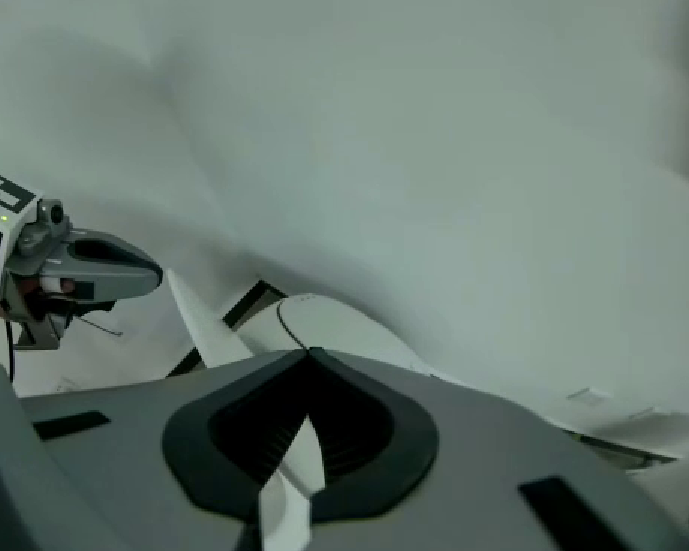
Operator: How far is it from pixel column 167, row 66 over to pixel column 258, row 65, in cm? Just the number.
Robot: 38.8
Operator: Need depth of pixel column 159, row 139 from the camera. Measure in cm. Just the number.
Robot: 47.6
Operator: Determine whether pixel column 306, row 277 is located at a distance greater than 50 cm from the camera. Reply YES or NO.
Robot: YES
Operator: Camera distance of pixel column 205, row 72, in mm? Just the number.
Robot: 294
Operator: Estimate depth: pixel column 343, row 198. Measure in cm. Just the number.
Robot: 39.2
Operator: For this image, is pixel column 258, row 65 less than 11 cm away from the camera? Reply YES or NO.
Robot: NO
